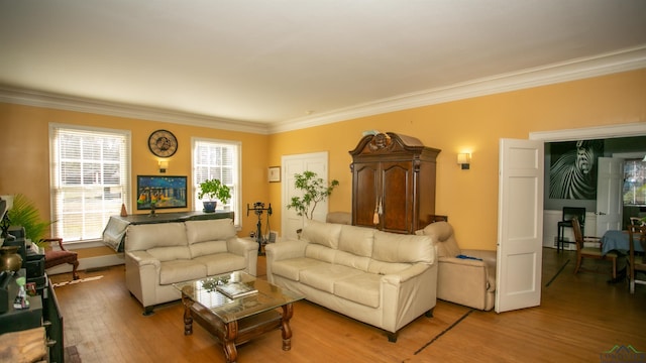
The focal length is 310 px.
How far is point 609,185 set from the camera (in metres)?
6.71

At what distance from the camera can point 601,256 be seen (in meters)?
4.92

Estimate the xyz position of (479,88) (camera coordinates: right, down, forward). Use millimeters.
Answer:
(2174, -1294, 4355)

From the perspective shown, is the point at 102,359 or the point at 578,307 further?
the point at 578,307

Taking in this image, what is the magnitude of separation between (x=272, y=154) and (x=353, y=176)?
328cm

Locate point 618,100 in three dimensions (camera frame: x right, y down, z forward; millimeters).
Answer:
(3247, -893, 3457)

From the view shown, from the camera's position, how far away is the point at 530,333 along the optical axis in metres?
3.21

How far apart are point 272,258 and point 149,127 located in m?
3.83

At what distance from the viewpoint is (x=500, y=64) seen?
3689mm

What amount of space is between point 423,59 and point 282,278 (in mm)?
3224

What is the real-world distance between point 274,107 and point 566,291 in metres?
5.42

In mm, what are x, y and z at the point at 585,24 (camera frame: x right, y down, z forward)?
(2293, -1369, 2742)

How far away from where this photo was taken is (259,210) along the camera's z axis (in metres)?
7.23

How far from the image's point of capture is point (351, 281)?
11.2 ft

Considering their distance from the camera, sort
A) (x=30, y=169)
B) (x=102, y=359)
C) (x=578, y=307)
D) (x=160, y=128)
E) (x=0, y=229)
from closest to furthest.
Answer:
(x=102, y=359)
(x=0, y=229)
(x=578, y=307)
(x=30, y=169)
(x=160, y=128)

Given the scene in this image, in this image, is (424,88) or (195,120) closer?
(424,88)

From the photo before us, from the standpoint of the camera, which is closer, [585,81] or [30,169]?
[585,81]

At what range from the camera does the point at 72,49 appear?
10.8 feet

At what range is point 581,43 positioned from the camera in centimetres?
312

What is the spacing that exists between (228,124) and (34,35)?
4.22m

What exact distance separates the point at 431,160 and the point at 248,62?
114 inches

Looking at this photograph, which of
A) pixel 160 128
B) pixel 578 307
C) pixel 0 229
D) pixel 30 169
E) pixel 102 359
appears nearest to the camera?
pixel 102 359

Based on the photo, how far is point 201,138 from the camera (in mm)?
6738
